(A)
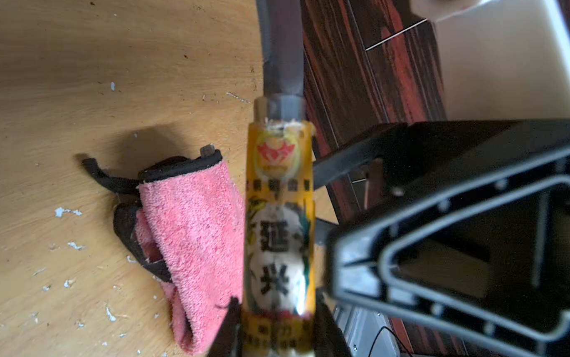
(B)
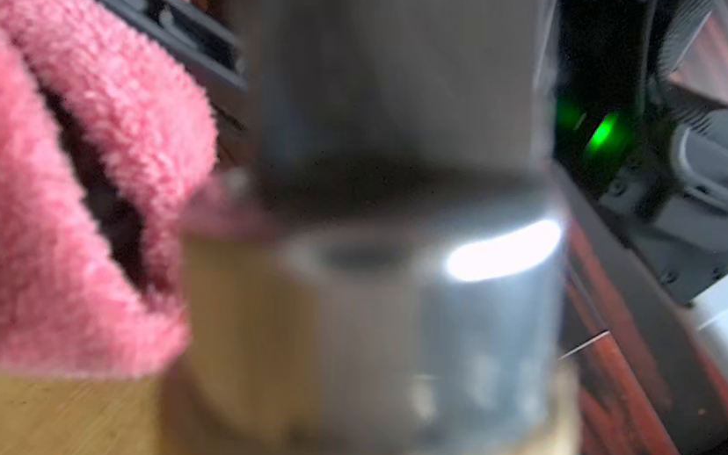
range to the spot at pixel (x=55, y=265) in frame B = 69 mm
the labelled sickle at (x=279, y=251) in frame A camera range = 69 mm
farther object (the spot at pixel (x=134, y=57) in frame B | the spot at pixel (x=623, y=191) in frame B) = the spot at pixel (x=623, y=191) in frame B
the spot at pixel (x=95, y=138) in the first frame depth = 224 mm
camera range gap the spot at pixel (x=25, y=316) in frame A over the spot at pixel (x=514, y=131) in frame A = 86 mm
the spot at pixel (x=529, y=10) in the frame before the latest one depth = 93 mm
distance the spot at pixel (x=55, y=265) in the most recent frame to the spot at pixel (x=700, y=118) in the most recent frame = 193 mm
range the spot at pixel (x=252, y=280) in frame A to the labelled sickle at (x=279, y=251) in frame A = 10 mm
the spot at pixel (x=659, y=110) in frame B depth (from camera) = 196 mm
